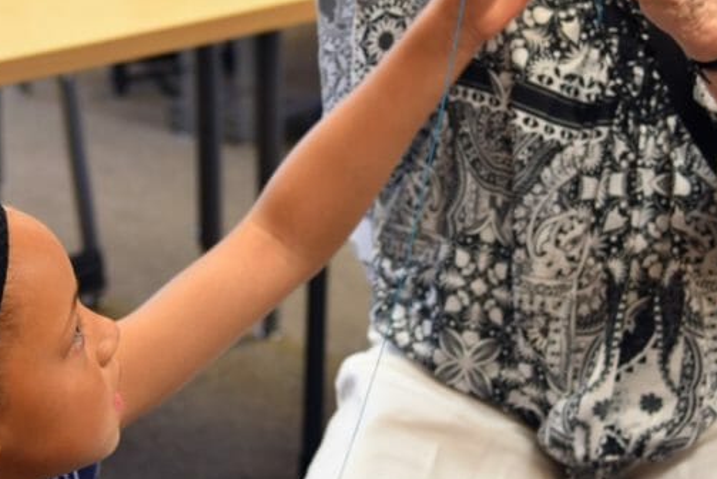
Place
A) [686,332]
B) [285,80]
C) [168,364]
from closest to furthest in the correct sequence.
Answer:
[168,364] → [686,332] → [285,80]

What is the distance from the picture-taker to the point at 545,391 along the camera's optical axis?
1.91m

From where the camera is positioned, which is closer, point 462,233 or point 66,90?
point 462,233

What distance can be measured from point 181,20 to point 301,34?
10.7ft

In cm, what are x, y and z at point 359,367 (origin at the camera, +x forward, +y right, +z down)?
(200, 0, 13)

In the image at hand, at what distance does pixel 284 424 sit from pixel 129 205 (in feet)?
3.58

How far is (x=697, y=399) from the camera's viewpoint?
1.90 m

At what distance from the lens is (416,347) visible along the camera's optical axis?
1.94 m

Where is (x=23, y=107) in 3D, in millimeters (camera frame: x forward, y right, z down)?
(4857, -842, -331)

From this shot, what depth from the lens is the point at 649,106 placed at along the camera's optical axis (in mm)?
1846

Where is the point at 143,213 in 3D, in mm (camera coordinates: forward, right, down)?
(4098, -456, -56)

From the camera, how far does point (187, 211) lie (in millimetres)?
4107

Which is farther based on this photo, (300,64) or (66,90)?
(300,64)

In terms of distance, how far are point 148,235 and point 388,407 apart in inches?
83.0

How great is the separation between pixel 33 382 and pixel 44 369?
0.5 inches

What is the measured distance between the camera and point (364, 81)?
1699mm

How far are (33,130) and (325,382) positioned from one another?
5.86 ft

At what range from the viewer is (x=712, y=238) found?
1.87m

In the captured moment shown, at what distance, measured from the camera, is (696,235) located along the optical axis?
187 centimetres

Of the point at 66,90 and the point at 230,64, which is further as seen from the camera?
the point at 230,64

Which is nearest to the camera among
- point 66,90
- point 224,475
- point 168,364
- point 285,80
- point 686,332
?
point 168,364

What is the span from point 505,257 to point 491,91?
0.54 feet

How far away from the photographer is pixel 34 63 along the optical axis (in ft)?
7.07
